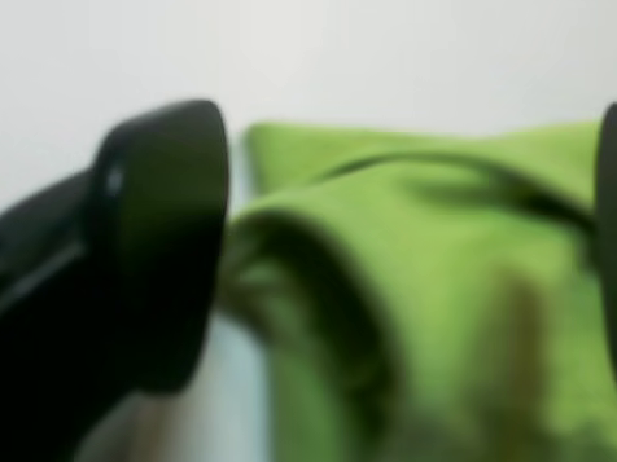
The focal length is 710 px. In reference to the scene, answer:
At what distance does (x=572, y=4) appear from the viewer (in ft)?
0.797

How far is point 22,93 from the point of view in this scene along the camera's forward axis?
0.498 feet

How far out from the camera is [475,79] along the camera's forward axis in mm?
212

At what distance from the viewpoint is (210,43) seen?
0.173 m

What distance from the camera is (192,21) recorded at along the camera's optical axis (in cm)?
17.2

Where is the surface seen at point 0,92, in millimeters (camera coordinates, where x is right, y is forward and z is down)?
(-60, 150, -28)

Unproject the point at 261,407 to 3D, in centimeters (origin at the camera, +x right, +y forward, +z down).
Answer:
(-0.9, 15.8, 3.8)

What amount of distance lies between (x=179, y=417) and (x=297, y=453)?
0.085 feet

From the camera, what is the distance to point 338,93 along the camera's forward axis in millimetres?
188

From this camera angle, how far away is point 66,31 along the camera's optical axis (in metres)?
0.158

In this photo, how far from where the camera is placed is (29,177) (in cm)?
14.9

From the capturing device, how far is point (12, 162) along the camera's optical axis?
148 mm

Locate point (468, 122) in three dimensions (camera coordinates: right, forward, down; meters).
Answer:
(0.049, 0.208, -0.033)
